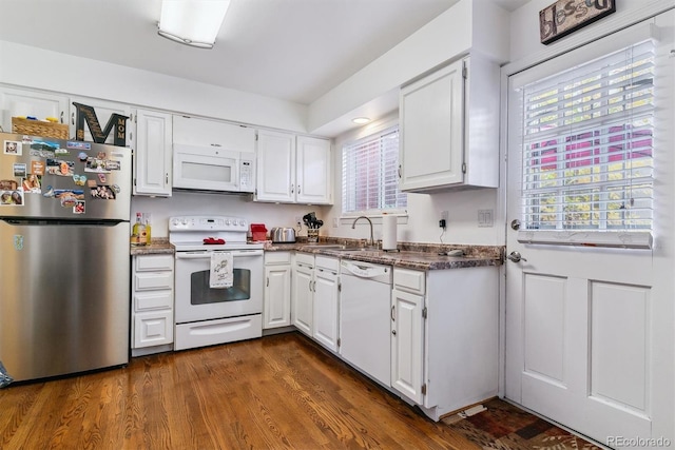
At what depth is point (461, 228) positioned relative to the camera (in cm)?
237

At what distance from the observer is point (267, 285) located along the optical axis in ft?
10.8

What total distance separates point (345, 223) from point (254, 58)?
1831 mm

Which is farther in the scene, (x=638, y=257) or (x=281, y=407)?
(x=281, y=407)

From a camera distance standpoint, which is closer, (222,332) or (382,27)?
(382,27)

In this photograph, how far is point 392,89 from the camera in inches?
99.4

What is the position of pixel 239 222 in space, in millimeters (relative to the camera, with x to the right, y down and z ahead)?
(-1047, -23, 3637)

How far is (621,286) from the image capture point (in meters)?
1.63

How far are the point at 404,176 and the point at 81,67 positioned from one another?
9.10 feet

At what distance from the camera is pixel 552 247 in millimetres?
1900

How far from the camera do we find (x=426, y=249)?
8.67ft

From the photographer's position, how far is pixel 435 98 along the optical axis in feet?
7.19

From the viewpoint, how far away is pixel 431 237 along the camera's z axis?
8.59 feet

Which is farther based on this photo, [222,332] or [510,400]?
[222,332]

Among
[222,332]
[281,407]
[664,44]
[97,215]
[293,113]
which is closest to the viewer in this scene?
[664,44]

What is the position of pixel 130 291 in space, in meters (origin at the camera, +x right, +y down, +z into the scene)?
(-1.68, 0.54, 2.74)

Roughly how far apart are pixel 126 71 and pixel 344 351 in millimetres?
2993

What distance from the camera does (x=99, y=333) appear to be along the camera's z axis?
2.50m

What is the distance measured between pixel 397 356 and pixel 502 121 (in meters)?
1.61

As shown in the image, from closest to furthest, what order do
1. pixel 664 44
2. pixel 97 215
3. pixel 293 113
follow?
pixel 664 44
pixel 97 215
pixel 293 113

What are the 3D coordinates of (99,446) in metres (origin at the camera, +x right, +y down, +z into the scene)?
(-1.15, 1.07, 1.64)

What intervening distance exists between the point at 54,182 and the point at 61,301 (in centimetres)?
83

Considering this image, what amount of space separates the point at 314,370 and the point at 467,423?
1114 millimetres
